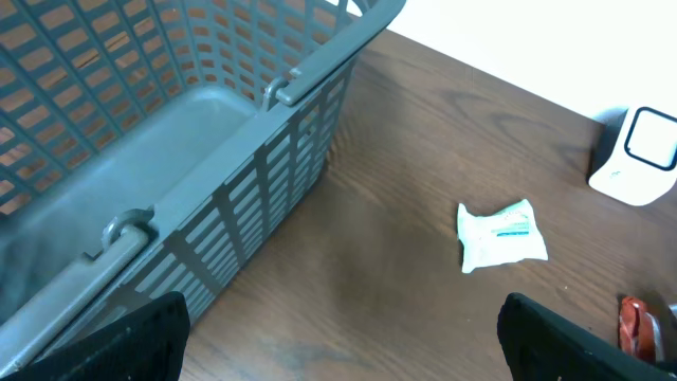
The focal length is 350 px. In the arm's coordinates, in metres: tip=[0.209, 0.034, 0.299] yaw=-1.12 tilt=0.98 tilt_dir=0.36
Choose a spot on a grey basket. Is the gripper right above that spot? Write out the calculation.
Grey basket: pixel (222, 49)
Where the gripper would land: (301, 365)
Error right in the picture ≈ -0.128 m
Error up in the picture ≈ 0.358 m
Picture right, in the arm's axes = (cos(yaw), sin(yaw)) = (cos(-1.12), sin(-1.12)) = (0.436, -0.900)
Picture up, in the arm's axes = (-sin(yaw), cos(yaw)) = (0.900, 0.436)
Move = error right · picture right + error up · picture up = -0.128 · (0.436, -0.900) + 0.358 · (0.900, 0.436) = (0.266, 0.271) m
New position = tip + move = (0.209, 0.034) + (0.266, 0.271) = (0.475, 0.305) m
Length of the move = √(0.266² + 0.271²) = 0.380 m
Lined up (within 0.02 m)? 0.380 ≥ 0.02, so no
